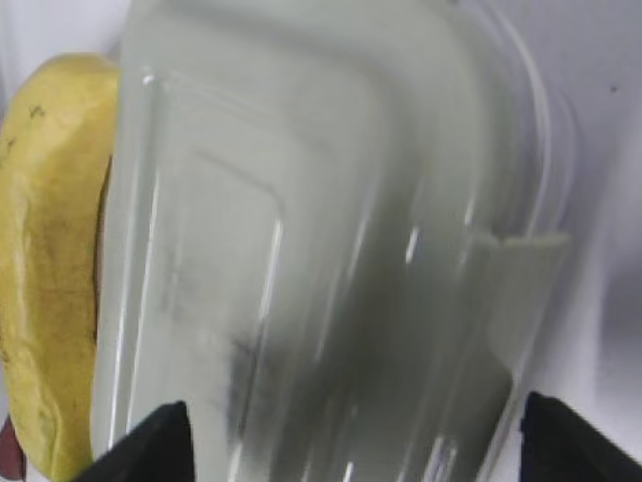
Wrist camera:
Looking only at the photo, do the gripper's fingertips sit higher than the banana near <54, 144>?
No.
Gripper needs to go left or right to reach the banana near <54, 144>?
The banana near <54, 144>? left.
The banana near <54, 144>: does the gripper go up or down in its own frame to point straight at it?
It's up in the gripper's frame.
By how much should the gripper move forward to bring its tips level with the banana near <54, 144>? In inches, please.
5.4 inches forward.
